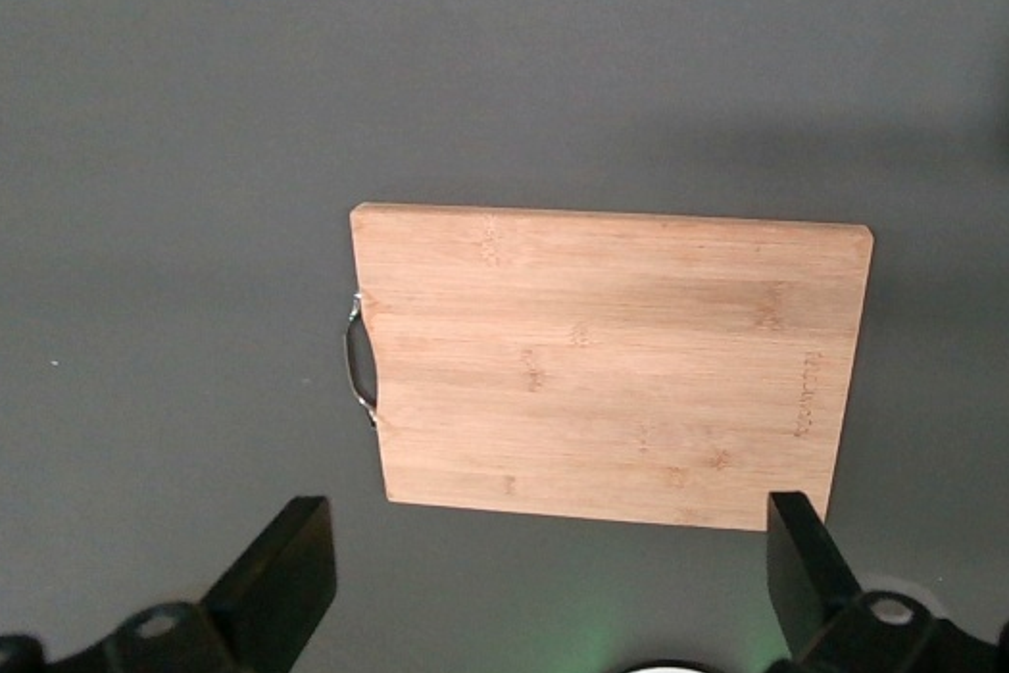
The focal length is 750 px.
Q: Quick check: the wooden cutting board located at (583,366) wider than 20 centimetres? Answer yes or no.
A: Yes
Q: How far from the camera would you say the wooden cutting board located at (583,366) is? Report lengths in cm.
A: 51
